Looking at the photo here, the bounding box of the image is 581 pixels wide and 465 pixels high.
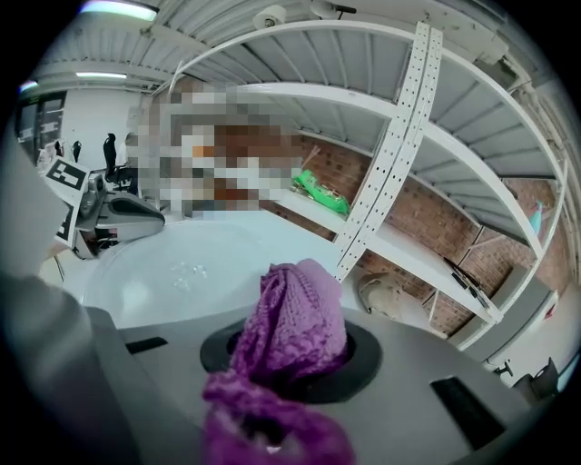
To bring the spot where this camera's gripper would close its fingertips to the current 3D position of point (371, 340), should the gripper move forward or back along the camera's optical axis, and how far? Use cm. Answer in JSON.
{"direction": "back", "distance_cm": 4.9}

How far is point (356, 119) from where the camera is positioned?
0.479 meters

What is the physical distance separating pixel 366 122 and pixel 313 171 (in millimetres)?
626

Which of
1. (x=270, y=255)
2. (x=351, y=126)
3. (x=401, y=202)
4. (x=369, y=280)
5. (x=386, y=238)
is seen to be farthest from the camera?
(x=401, y=202)

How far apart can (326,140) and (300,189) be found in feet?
2.062

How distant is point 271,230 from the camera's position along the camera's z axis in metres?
0.311

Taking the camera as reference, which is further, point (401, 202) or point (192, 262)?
point (401, 202)

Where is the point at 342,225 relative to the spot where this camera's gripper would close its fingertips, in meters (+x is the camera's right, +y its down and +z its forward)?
(0.175, -0.081, 0.350)

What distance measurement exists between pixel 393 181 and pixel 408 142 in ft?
0.442

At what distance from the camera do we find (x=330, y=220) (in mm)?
467

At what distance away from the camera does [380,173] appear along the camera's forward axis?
1.172 feet

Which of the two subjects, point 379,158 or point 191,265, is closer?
point 191,265

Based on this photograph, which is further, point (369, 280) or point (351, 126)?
point (369, 280)

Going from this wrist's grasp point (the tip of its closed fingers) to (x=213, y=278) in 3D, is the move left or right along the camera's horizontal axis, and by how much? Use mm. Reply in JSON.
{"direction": "left", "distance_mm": 88}

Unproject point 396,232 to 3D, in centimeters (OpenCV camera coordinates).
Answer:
(59.9, -0.6, 69.3)

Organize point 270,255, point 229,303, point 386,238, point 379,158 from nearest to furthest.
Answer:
point 229,303, point 270,255, point 379,158, point 386,238

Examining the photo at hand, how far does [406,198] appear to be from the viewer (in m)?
0.835

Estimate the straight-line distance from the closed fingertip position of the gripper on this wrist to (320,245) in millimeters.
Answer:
225

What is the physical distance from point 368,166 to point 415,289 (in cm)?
118.1

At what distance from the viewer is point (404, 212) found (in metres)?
0.871

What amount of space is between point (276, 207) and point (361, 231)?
3.322 ft

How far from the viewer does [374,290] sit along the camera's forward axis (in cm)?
65.9

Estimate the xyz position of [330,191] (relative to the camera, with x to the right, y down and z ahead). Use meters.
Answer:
(0.151, -0.174, 0.532)

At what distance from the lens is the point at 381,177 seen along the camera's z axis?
360mm

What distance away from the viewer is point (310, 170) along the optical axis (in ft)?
3.522

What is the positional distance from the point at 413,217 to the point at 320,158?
2.838 ft

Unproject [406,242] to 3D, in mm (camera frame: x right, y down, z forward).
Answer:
(554, 45, 564)
